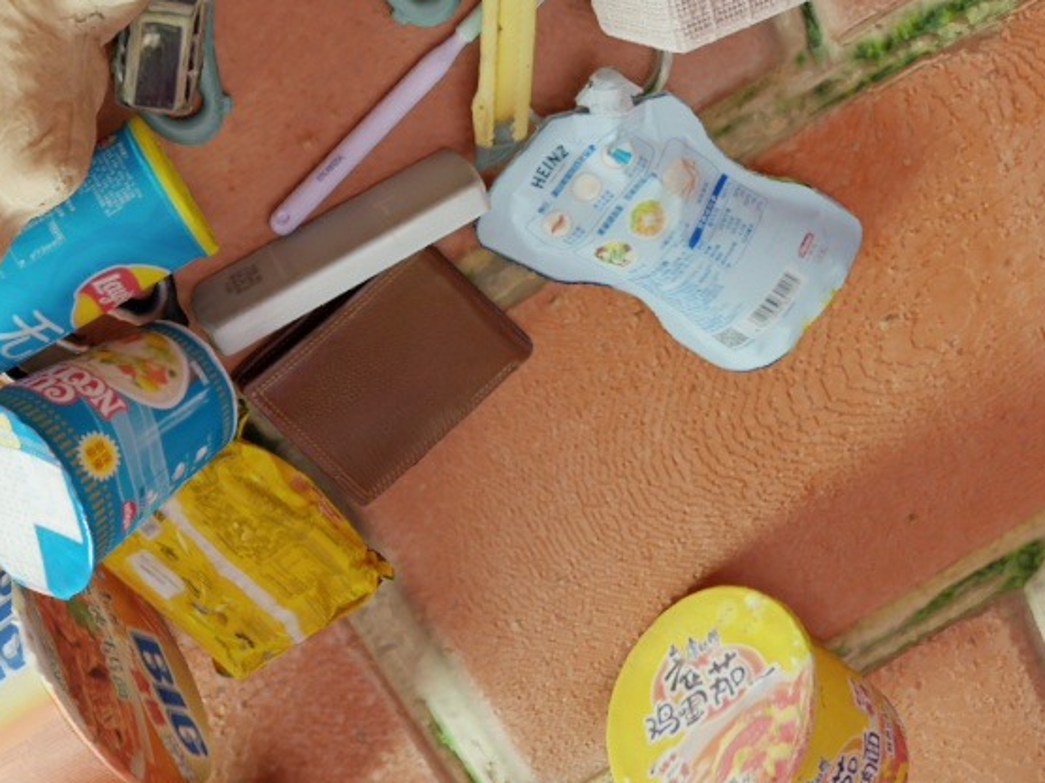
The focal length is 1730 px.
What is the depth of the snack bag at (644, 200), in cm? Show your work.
Opposite edges: (526, 143), (830, 300)
Physical size ~ 17.1 cm
Apparent size = sqrt((830 - 526)**2 + (300 - 143)**2) = 342 px
Depth = focal length * physical size / apparent size = 1730 * 17.1 / 342 = 86.5 cm
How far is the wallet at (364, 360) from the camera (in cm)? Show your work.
Opposite edges: (290, 448), (469, 280)
Physical size ~ 12.3 cm
Apparent size = sqrt((469 - 290)**2 + (448 - 280)**2) = 245 px
Depth = focal length * physical size / apparent size = 1730 * 12.3 / 245 = 86.9 cm
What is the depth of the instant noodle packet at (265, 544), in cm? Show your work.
Opposite edges: (178, 488), (315, 633)
Physical size ~ 9.9 cm
Apparent size = sqrt((315 - 178)**2 + (633 - 488)**2) = 199 px
Depth = focal length * physical size / apparent size = 1730 * 9.9 / 199 = 86.1 cm
